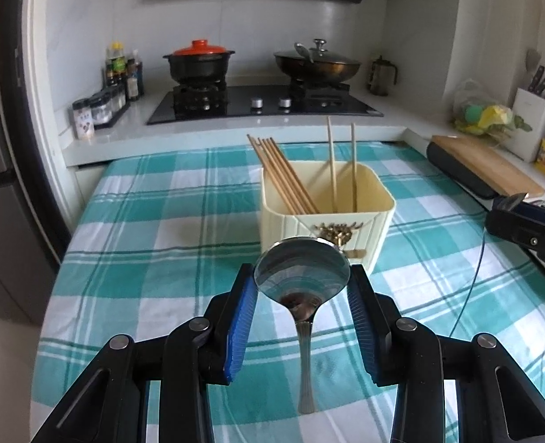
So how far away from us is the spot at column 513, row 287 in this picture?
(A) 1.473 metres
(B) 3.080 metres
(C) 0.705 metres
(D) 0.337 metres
D
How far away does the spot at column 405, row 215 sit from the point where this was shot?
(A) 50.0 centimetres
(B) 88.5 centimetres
A
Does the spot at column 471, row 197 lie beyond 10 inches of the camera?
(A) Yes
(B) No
A
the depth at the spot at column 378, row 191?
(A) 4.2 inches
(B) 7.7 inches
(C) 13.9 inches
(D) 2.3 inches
C
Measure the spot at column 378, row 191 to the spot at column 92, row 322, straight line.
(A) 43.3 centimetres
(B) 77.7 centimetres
A
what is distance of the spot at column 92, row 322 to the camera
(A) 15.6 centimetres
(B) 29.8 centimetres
B
